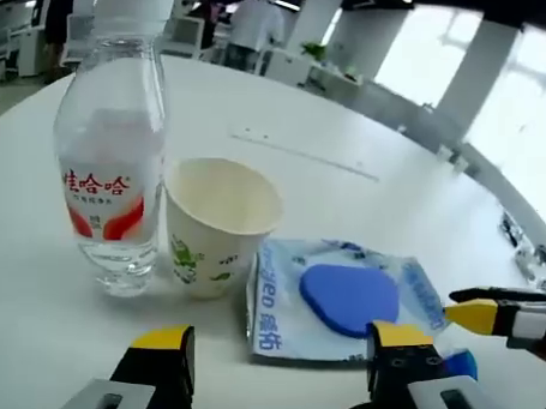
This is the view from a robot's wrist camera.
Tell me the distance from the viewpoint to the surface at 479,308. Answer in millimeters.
That's 135 mm.
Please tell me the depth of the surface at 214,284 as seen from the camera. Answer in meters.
I'd estimate 0.158 m.
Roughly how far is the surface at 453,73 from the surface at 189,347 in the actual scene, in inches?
About 144.4 in, straight-line.
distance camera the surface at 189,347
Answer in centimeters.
Roughly 9.0 cm.
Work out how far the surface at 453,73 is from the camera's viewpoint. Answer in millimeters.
It's roughly 2321 mm from the lens.
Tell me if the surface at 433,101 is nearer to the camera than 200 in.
yes
